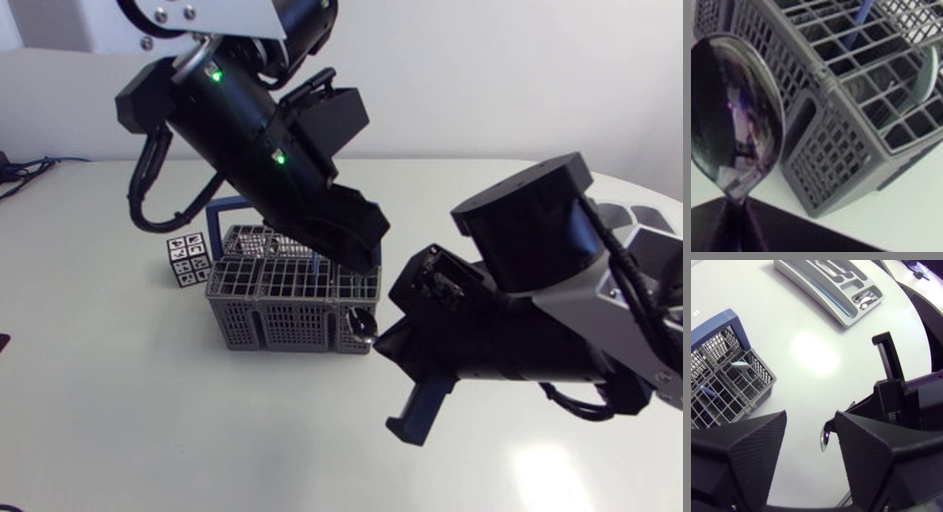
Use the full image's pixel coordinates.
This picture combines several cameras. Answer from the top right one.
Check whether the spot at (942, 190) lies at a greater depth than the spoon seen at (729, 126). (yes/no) Yes.
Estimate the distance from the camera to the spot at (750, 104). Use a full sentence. The depth at the spot at (750, 104) is 9.1 centimetres.
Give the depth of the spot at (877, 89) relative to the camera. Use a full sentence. In this image, the depth of the spot at (877, 89) is roughly 20.5 centimetres.
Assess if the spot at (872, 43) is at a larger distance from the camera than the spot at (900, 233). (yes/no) No.
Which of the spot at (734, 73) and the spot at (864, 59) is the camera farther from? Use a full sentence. Of the two, the spot at (734, 73) and the spot at (864, 59), the farther is the spot at (864, 59).
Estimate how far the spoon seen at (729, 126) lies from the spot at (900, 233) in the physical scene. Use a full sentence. In the real scene, the spot at (900, 233) and the spoon seen at (729, 126) are separated by 24.9 centimetres, point to point.
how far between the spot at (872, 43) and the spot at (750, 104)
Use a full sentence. The estimated distance from the spot at (750, 104) to the spot at (872, 43) is 14.8 centimetres.
